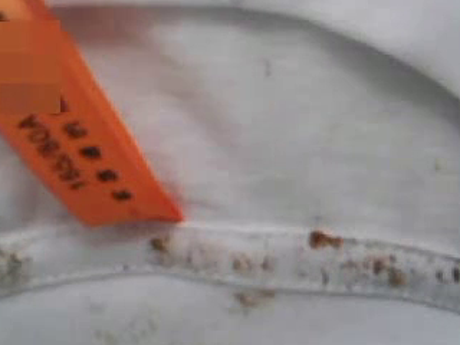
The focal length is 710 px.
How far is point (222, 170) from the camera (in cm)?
12.1
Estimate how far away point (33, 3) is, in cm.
10.2
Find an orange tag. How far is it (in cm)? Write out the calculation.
Pixel: (19, 65)
Edges: (3, 135), (92, 79)
Size in pixels = √((92 − 3)² + (135 − 79)²) = 105 px
True size ≈ 1.6 cm
Depth = focal length × true size / size in pixels = 710 × 1.6 / 105 = 10.8 cm
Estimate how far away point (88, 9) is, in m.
0.11
